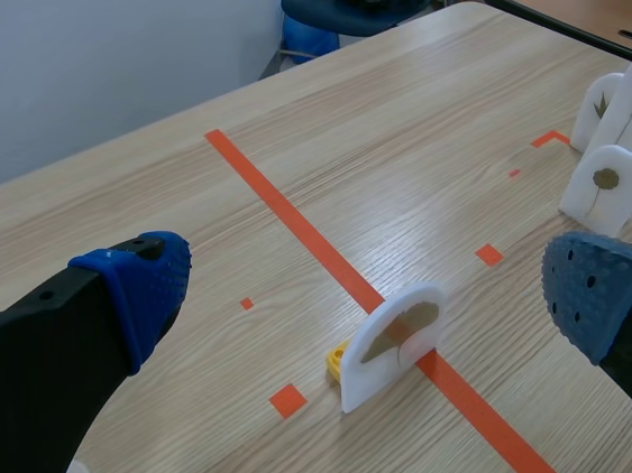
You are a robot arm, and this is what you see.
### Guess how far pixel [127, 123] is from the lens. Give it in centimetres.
Approximately 113.7 centimetres.

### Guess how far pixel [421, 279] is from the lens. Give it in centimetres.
Approximately 37.9 centimetres.

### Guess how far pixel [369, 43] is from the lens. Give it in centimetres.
Approximately 65.2 centimetres.

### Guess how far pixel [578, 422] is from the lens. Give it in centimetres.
Approximately 29.7 centimetres.

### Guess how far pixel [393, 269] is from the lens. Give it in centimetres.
Approximately 38.7 centimetres.

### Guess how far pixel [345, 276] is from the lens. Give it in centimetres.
Approximately 38.6 centimetres.

